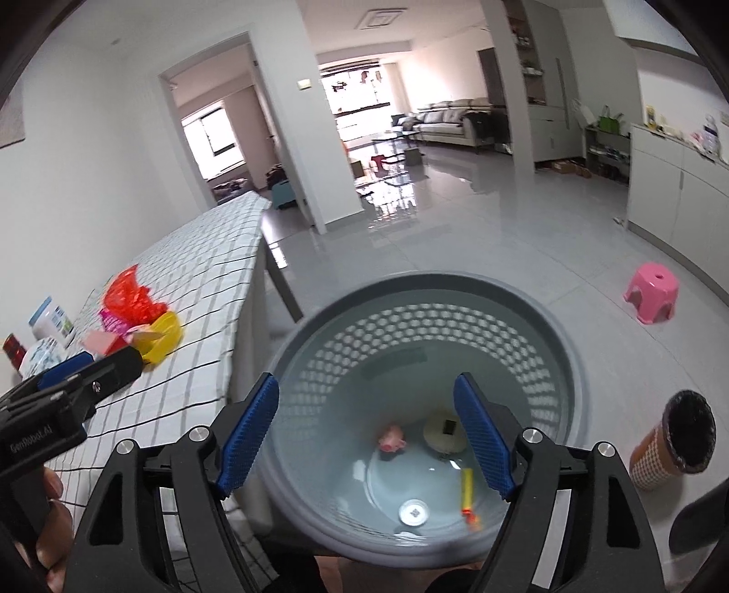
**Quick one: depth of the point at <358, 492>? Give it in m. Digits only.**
0.335

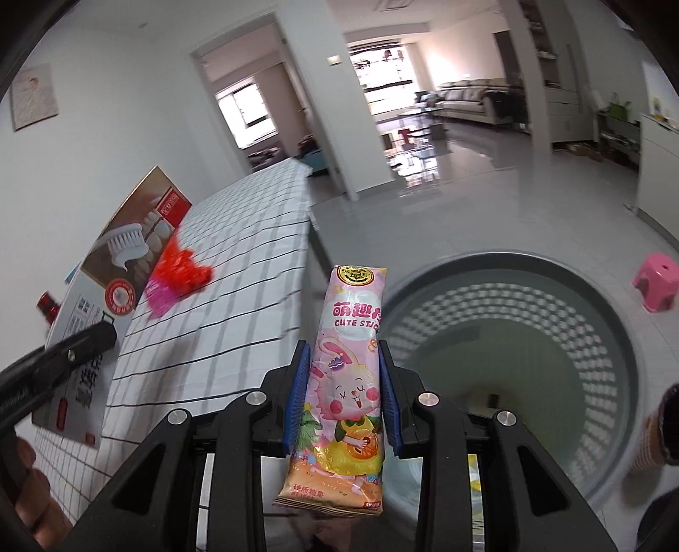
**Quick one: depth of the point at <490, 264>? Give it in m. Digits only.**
0.237

